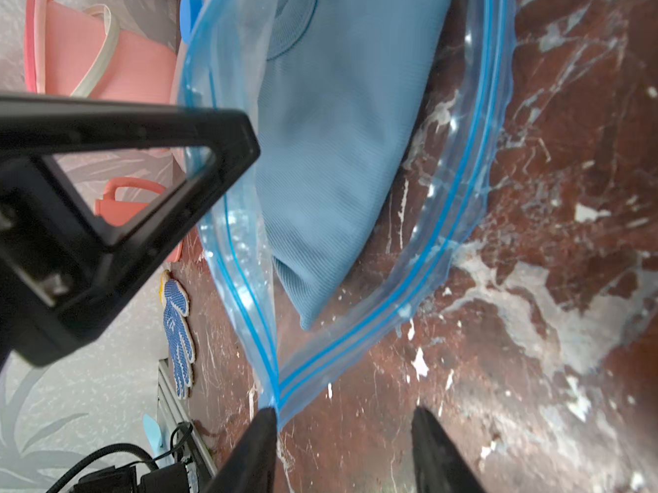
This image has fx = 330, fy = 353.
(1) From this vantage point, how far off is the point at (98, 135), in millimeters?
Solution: 89 millimeters from the camera.
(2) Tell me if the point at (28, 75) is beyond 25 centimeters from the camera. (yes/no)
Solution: Yes
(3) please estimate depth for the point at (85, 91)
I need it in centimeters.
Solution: Its depth is about 44.2 centimeters.
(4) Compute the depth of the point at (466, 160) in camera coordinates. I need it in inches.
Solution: Somewhere near 5.6 inches.
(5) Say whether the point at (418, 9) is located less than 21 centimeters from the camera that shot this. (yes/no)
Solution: Yes
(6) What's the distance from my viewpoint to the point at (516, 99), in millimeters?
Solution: About 124 millimeters.
